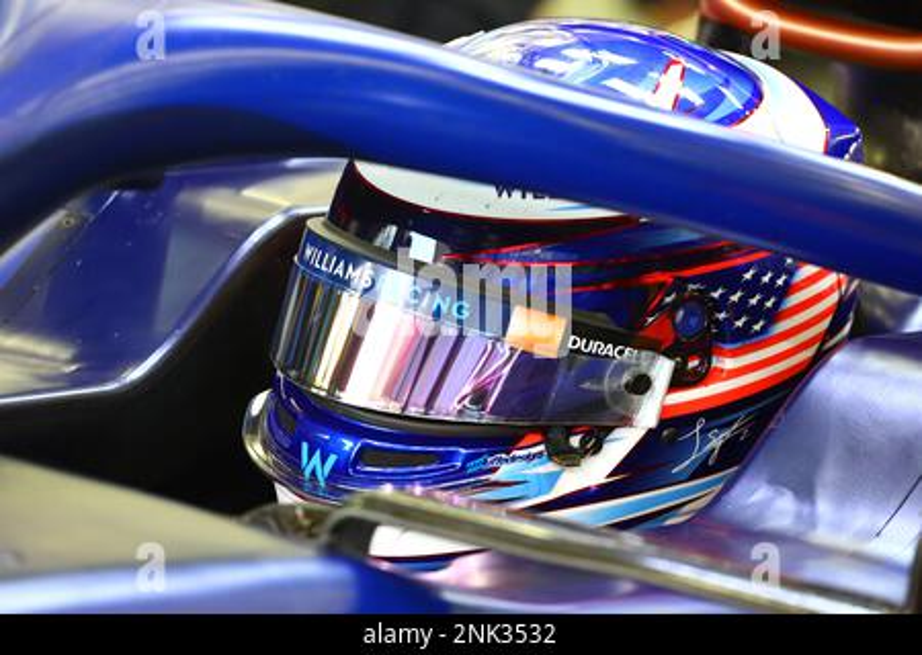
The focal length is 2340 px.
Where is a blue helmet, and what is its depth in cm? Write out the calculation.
Pixel: (546, 316)
Endpoints: (250, 451), (859, 156)
Span in the image = √((859 - 250)² + (451 - 156)²) = 677 px
Real span ≈ 33.5 cm
Distance = focal length · real span / span in the image = 2340 · 33.5 / 677 = 115.8 cm
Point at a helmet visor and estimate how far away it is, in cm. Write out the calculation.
Pixel: (455, 346)
Endpoints: (287, 306), (660, 396)
Span in the image = √((660 - 287)² + (396 - 306)²) = 384 px
Real span ≈ 18.7 cm
Distance = focal length · real span / span in the image = 2340 · 18.7 / 384 = 114.0 cm
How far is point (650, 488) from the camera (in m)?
1.187
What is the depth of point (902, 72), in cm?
143.9
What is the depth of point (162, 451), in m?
1.293
